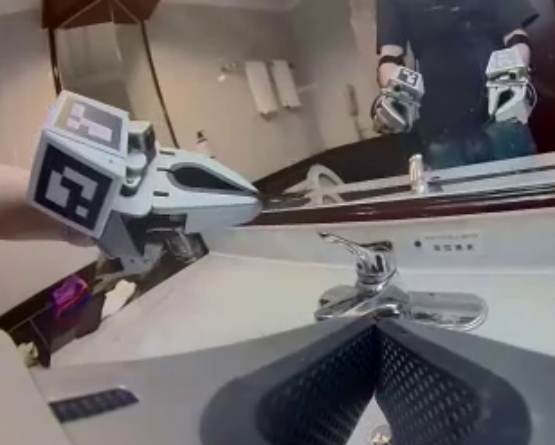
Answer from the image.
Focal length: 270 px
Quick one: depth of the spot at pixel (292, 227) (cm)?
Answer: Somewhere near 59.9 cm.
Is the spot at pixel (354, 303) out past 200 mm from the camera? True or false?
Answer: true
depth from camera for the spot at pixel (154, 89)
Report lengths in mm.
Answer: Looks like 1415 mm.
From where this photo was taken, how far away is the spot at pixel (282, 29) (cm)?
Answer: Estimated at 186.0 cm.
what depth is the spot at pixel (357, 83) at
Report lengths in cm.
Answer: I'd estimate 172.3 cm.
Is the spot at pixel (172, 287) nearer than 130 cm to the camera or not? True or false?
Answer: true
